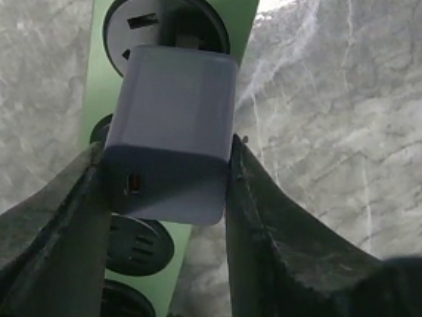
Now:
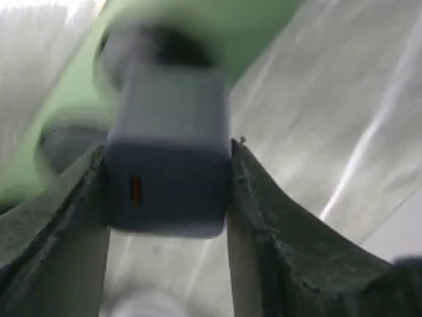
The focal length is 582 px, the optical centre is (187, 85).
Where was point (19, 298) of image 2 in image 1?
on the gripper
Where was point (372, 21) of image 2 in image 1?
out of view
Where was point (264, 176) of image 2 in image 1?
on the gripper
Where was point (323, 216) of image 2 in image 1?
out of view
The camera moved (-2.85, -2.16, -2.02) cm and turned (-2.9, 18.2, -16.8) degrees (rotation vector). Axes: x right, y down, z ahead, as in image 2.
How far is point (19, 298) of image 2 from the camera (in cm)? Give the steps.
Match in image 1: it moves with the camera, so can't triangulate
Estimated depth ≈ 7.3 cm
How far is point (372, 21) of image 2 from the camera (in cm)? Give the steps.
Match in image 1: out of view, so can't triangulate
Estimated depth ≈ 19.3 cm
